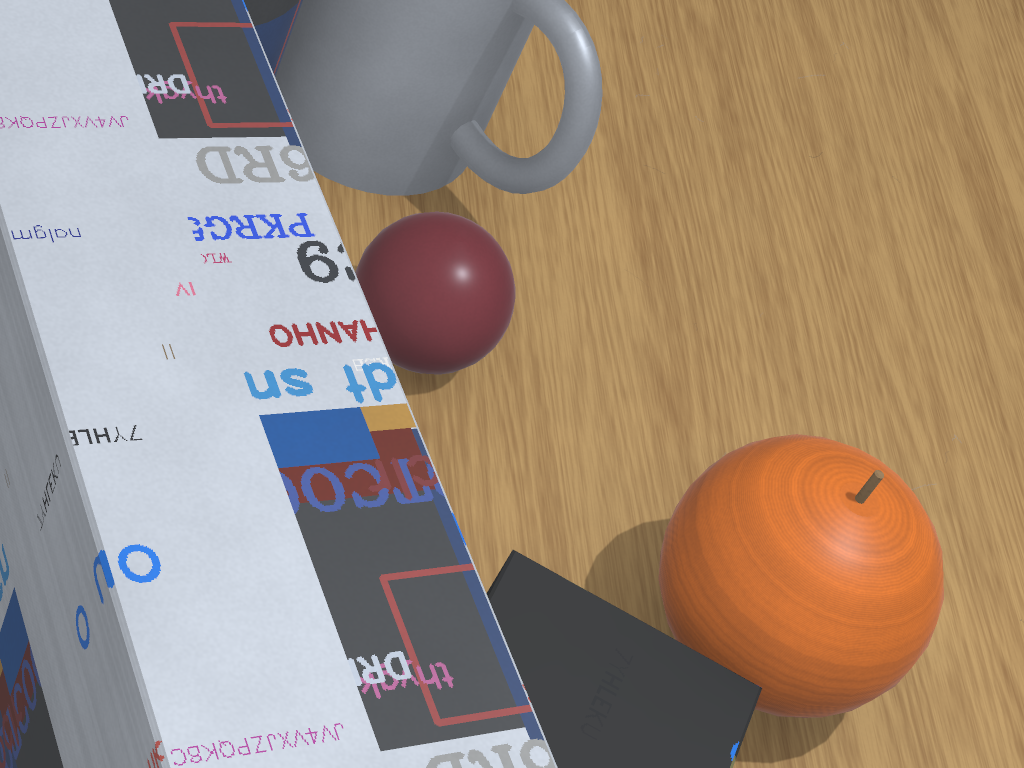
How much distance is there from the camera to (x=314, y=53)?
0.59m

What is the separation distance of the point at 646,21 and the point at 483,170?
137 millimetres

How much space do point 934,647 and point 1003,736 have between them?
3.0 centimetres

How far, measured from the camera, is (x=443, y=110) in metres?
0.59

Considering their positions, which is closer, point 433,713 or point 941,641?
point 433,713

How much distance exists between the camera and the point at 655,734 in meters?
0.49

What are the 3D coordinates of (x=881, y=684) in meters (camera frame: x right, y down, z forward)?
(0.088, 0.072, 0.513)

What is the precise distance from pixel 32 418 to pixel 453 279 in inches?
8.72

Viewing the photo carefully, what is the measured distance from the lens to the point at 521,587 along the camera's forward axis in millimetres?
503

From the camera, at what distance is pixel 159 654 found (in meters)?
0.30

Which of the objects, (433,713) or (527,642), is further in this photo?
(527,642)

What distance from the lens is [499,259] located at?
556mm

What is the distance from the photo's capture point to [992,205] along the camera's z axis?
0.71 meters

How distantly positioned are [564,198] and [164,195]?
0.961 feet

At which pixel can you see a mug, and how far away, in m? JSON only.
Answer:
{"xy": [430, 91], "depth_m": 0.586}

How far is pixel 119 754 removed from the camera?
307mm

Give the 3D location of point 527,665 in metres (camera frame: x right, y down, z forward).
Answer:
(0.004, 0.064, 0.489)

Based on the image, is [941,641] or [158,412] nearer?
[158,412]
